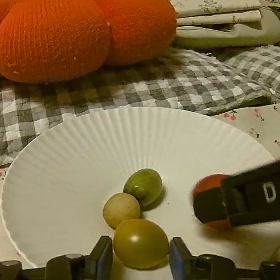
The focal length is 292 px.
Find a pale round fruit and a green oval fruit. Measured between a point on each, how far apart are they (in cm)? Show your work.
Pale round fruit: pixel (121, 209), depth ≈ 19.9 cm
Green oval fruit: pixel (143, 186), depth ≈ 21.7 cm
Offset in the image plane ≈ 2.1 cm
Depth offset = 21.7 − 19.9 = 1.8 cm
Total distance = √(offset in the image plane² + depth offset²) = √(2.1² + 1.8²) = 2.8 cm
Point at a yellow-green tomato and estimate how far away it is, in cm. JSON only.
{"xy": [141, 243], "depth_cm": 14.8}
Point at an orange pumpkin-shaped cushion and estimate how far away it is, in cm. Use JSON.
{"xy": [55, 29], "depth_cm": 25.6}
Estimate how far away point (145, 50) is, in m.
0.32
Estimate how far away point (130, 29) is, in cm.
29.5
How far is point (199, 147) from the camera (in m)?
0.26
